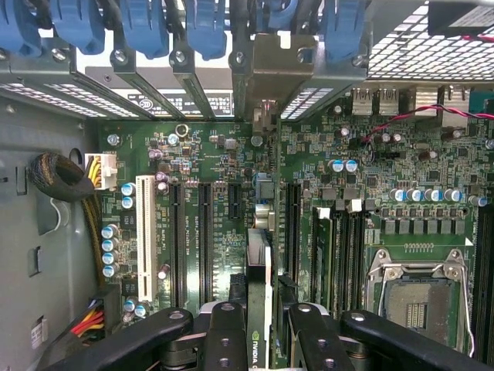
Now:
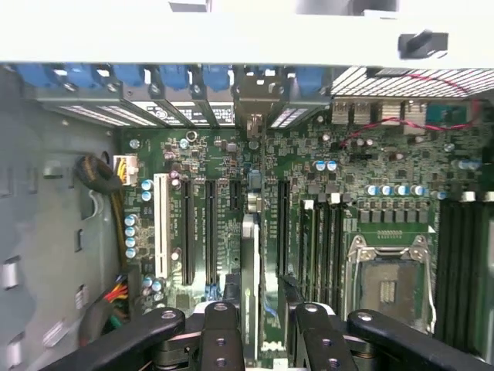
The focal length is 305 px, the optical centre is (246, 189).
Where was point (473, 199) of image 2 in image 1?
out of view
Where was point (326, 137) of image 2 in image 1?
[344, 132]
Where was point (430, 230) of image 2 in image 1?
[467, 243]
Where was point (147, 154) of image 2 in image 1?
[129, 152]
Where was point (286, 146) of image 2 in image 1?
[296, 142]
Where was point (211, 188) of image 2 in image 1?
[205, 192]
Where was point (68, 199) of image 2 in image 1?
[19, 208]
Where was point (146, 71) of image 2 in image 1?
[107, 31]
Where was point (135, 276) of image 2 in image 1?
[113, 299]
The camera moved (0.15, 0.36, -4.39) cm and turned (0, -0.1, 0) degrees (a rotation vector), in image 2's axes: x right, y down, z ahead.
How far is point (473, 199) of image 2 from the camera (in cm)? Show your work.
In image 1: out of view, so can't triangulate
Depth by eye ≈ 24.9 cm
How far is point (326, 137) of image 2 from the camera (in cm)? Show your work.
In image 1: (344, 132)
Lens distortion: small
Corrected for the turn = (344, 132) rotated by (0, 0.1, 0) degrees = (345, 132)
Disparity in x = 345 − 326 = 19 px
Pixels from centre = 345 − 246 = 99 px
Depth = (focal length × move right − pixels from centre × move ahead) ÷ disparity = (305 × 0.15 − 99 × (-4.39)) ÷ 19 = (45.75 − (-434.61)) ÷ 19 = 480.36 ÷ 19 = 25.3 cm
